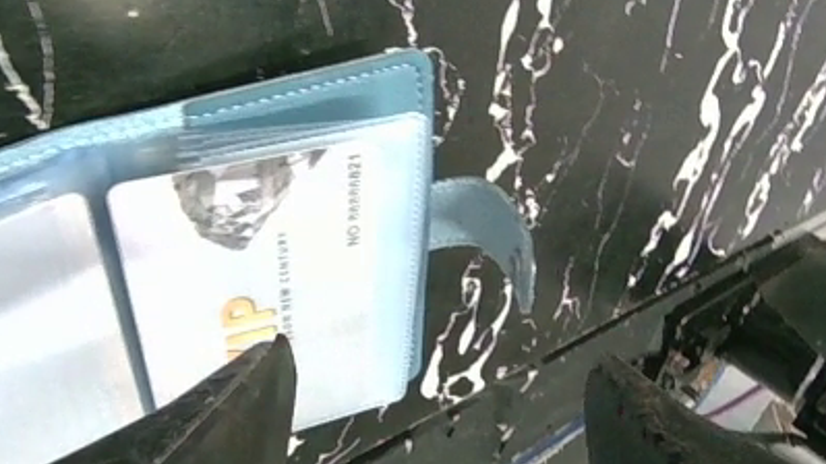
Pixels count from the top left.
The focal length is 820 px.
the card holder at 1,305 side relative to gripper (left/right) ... Left.
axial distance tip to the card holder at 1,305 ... 0.2 inches.
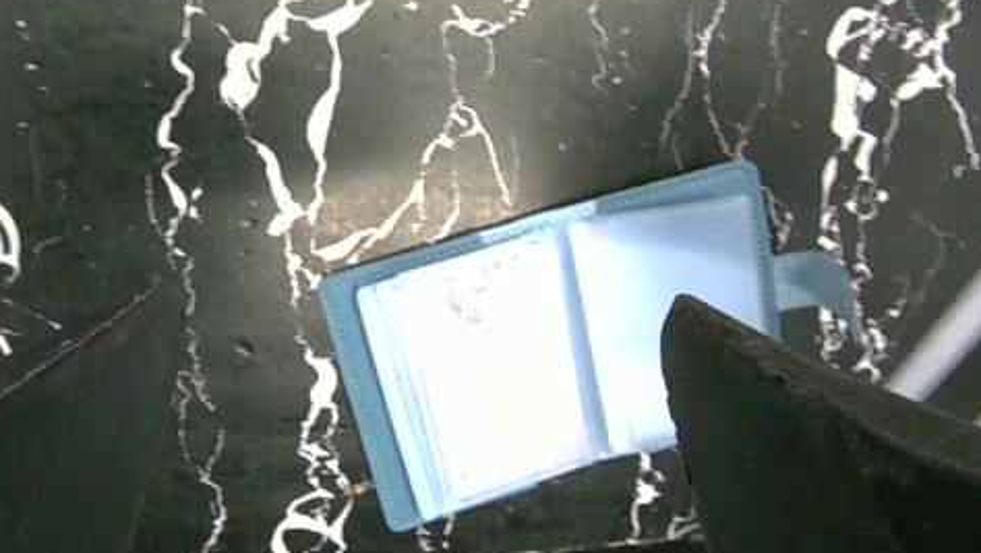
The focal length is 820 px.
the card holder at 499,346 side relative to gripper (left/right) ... Right.
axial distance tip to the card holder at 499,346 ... 2.6 inches.
